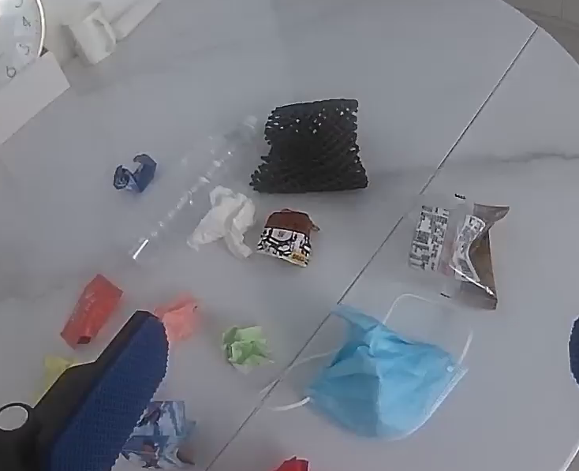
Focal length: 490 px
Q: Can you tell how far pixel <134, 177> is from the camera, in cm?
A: 57 cm
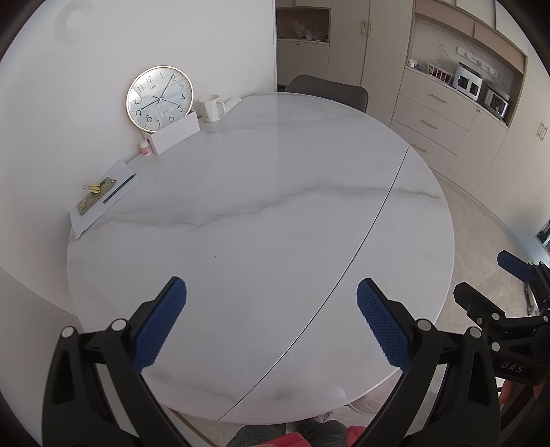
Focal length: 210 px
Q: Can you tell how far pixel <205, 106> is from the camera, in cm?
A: 69 cm
